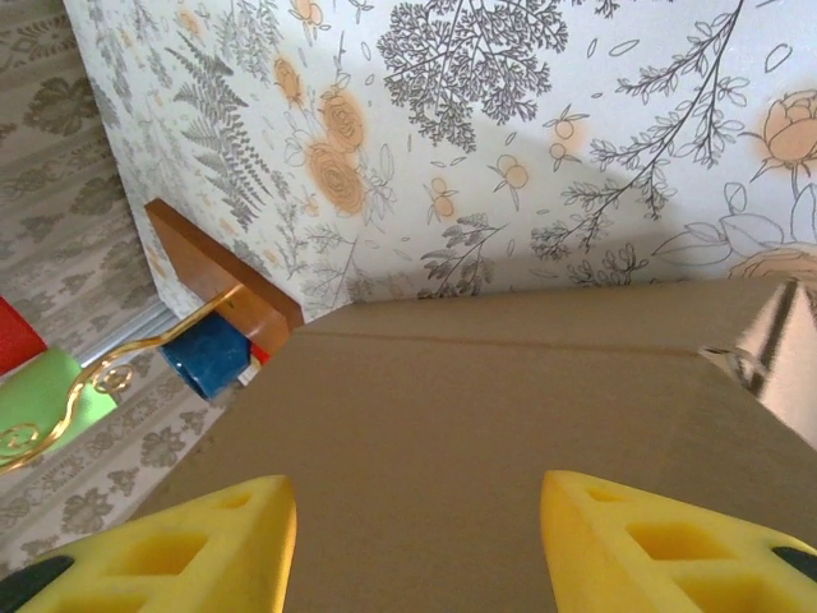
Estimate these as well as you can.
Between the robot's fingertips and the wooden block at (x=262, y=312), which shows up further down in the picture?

the robot's fingertips

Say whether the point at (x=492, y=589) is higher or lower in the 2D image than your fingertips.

lower

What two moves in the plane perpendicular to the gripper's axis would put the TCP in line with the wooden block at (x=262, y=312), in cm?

left 13.8cm / down 13.0cm

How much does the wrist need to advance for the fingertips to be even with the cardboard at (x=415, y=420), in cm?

approximately 7.8cm

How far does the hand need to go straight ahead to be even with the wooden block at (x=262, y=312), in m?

approximately 0.350m

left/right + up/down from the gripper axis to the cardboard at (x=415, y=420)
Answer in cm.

right 0.1cm / down 4.3cm

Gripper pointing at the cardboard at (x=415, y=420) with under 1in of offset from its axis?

no

